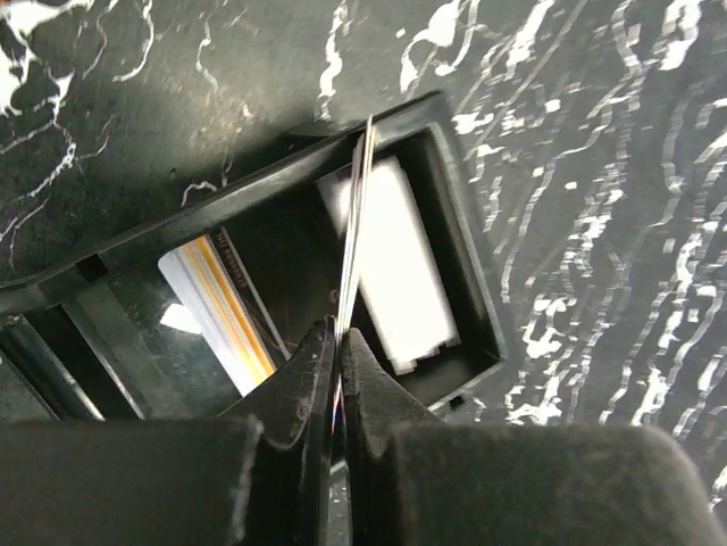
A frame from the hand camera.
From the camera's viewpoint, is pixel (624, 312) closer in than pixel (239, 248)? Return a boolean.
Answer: False
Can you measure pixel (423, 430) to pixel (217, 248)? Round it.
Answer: 18 cm.
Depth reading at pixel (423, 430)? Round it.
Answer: 3 cm.
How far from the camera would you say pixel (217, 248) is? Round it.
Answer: 20 cm.
